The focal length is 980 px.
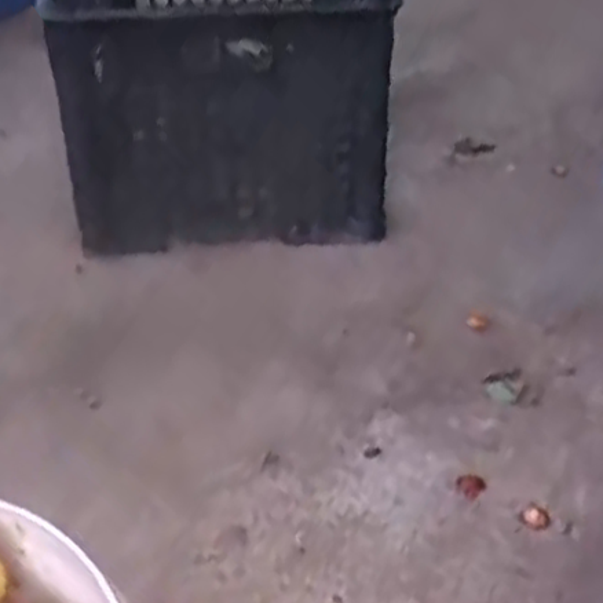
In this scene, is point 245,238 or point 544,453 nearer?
point 544,453

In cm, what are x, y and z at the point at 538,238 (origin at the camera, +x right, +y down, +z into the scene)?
(33.1, -8.8, 136.9)

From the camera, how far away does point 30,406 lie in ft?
2.971

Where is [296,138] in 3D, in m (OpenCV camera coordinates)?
(-0.005, -0.170, 1.024)

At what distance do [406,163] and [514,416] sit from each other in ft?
1.740

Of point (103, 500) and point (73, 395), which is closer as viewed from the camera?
point (103, 500)

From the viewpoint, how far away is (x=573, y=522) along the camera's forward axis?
0.837 m

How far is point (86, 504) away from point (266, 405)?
7.14 inches

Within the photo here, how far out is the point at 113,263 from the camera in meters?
1.056

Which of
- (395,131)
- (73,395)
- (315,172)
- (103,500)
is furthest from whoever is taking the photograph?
(395,131)

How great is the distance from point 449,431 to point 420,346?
108mm

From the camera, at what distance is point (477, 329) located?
99.9 cm

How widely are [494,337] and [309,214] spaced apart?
9.97 inches

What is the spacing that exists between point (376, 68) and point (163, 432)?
39.1cm

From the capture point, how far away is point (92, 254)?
1057mm

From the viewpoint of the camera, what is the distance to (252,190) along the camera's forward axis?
3.582ft

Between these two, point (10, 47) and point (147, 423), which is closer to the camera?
point (147, 423)

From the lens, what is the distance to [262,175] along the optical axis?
1069mm

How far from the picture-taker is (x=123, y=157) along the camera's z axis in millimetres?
1044

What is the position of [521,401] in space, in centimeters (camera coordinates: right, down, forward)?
(21.1, 9.6, 94.9)

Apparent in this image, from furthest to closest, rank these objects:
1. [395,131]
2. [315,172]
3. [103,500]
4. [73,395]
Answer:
[395,131] > [315,172] > [73,395] > [103,500]

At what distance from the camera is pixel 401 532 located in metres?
0.835

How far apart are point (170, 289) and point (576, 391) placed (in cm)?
43.2
